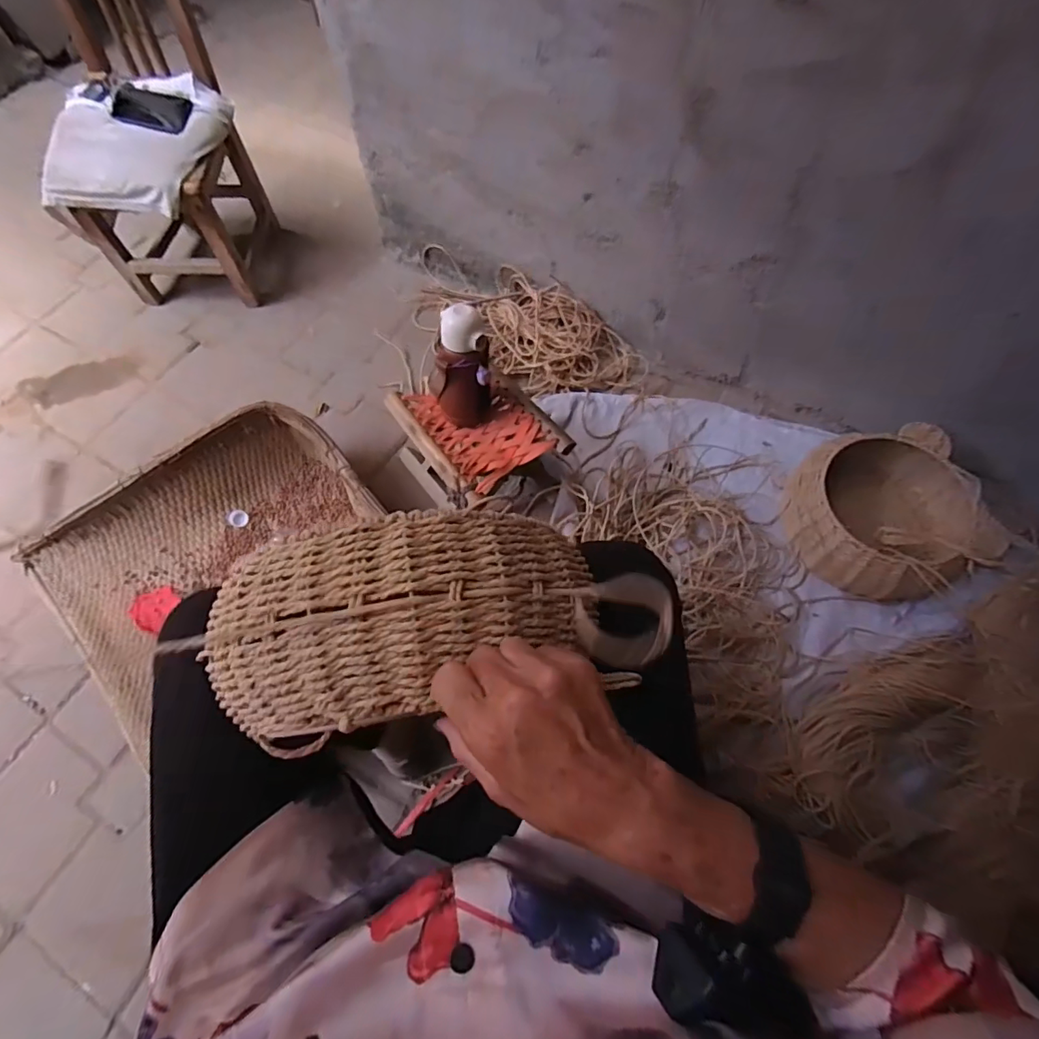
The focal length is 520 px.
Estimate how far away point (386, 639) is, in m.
0.30
